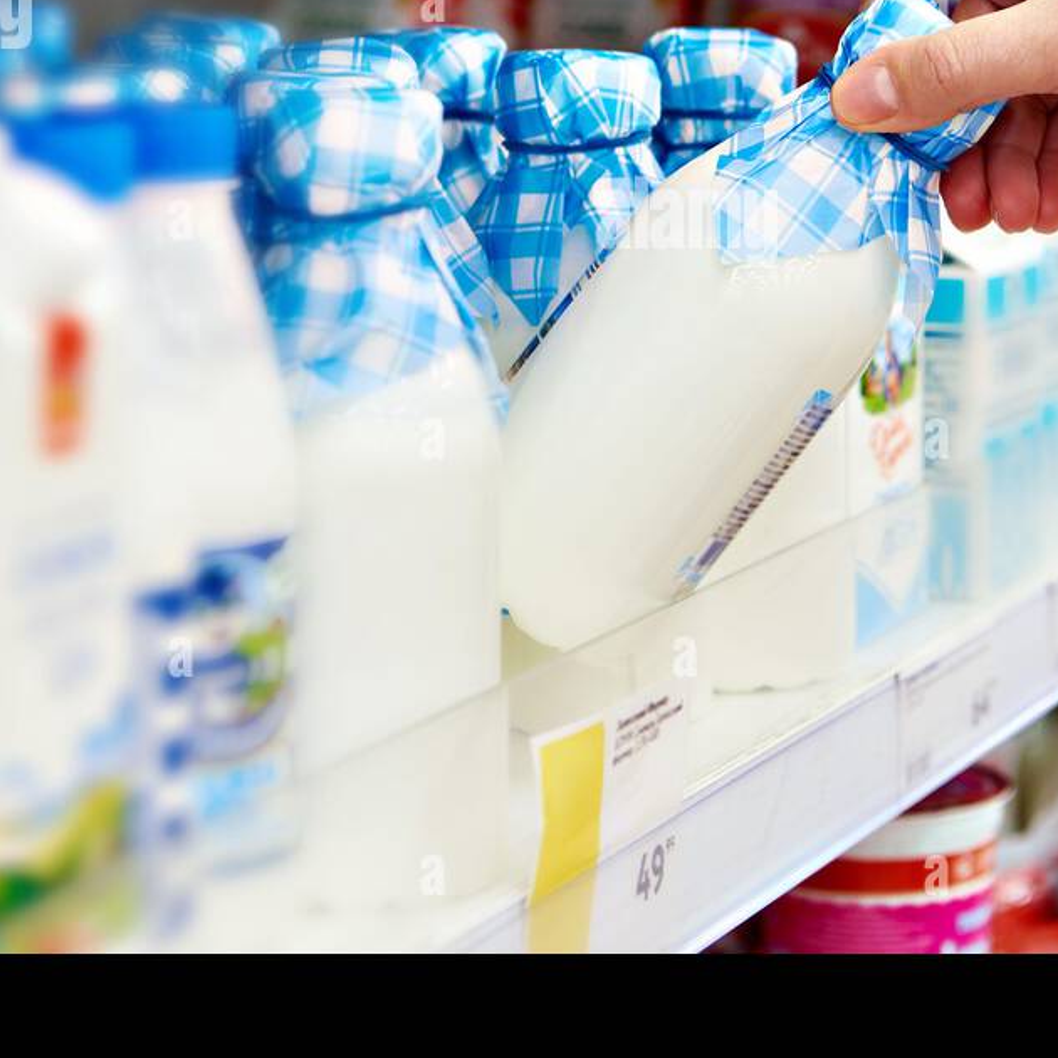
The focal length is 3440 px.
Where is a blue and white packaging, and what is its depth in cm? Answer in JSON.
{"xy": [382, 492], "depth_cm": 86.5}
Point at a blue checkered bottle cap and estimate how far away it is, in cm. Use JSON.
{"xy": [845, 168], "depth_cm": 94.7}
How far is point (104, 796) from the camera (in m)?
0.777
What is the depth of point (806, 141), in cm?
95.3
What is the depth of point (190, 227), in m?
0.796
